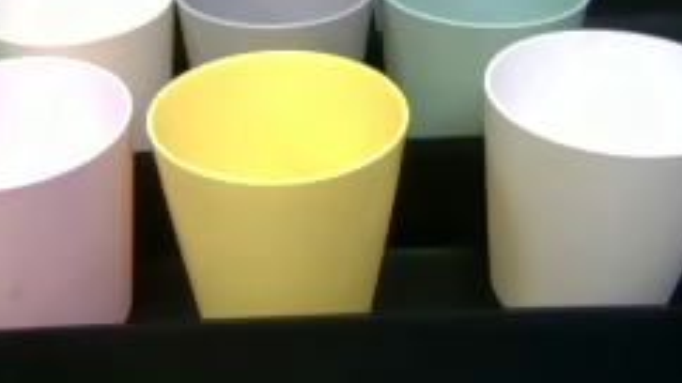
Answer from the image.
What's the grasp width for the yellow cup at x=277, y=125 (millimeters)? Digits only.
65

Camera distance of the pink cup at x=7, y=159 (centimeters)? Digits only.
31.5

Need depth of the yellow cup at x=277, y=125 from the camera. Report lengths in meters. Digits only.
0.301

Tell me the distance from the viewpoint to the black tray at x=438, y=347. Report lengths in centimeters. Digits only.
27.1

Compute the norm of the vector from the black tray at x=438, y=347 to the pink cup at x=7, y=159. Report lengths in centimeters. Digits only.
15.6

